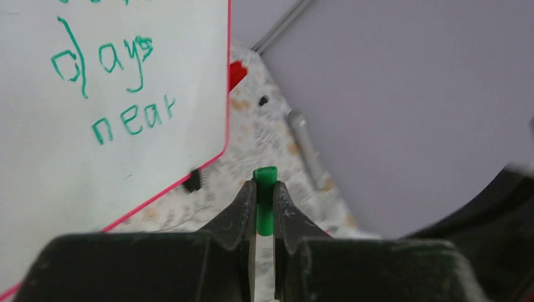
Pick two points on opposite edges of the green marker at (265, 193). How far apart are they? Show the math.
Physical size ≈ 3.4 cm
Endpoints: (265, 167), (265, 235)
Size in the image = 235 - 167 = 68 px
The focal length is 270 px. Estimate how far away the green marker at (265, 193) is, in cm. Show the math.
Depth = focal length * physical size / size in the image = 270 * 3.4 / 68 = 13.5 cm
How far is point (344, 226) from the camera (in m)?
0.677
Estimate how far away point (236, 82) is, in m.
0.477
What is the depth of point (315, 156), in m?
0.691
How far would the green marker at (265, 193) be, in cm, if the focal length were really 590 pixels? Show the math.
Depth = focal length * physical size / size in the image = 590 * 3.4 / 68 = 29.5 cm
